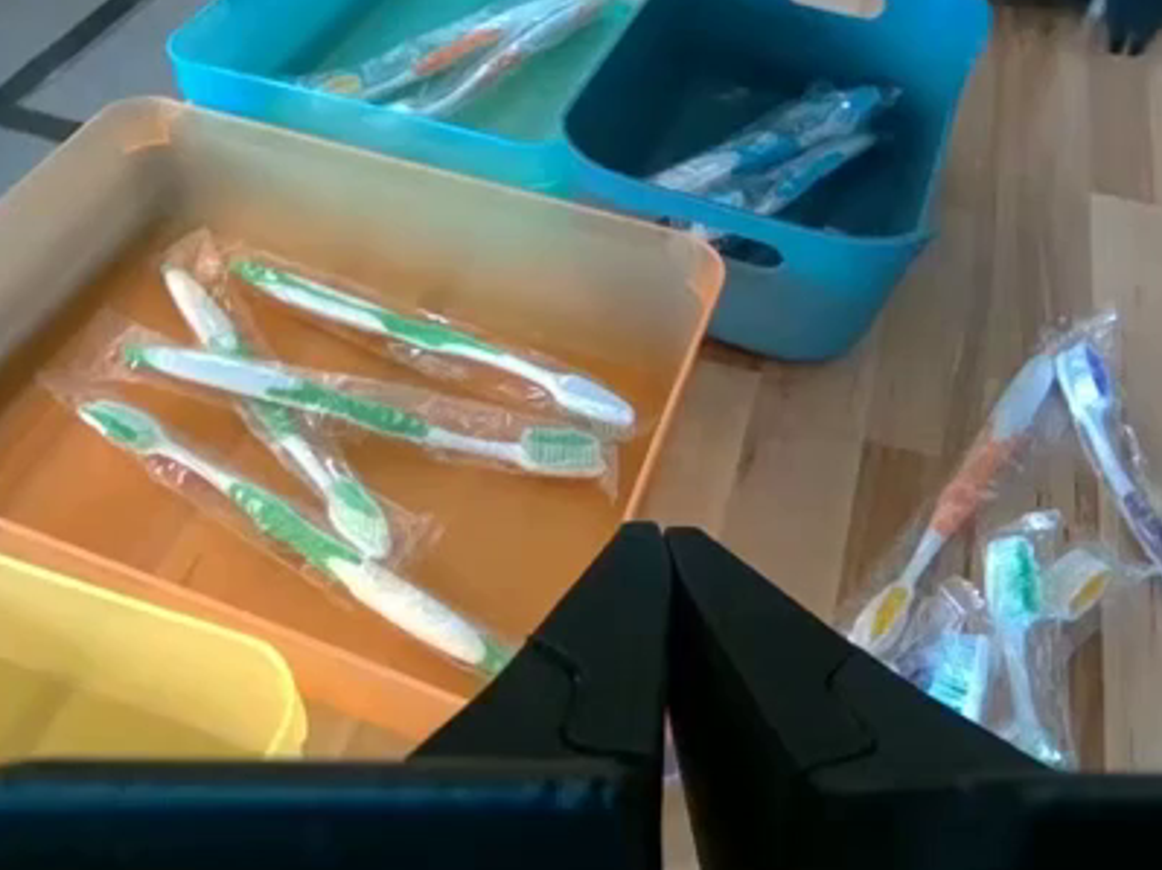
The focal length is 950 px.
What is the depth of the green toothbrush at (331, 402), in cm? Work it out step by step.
Actual size: about 18.5 cm
Endpoints: (124, 358), (603, 461)
Apparent size = sqrt((603 - 124)^2 + (461 - 358)^2) = 490 px
Depth = focal length * actual size / apparent size = 950 * 18.5 / 490 = 35.9 cm
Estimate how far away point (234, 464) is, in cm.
34.0
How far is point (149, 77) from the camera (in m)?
2.009
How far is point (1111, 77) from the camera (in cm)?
52.8
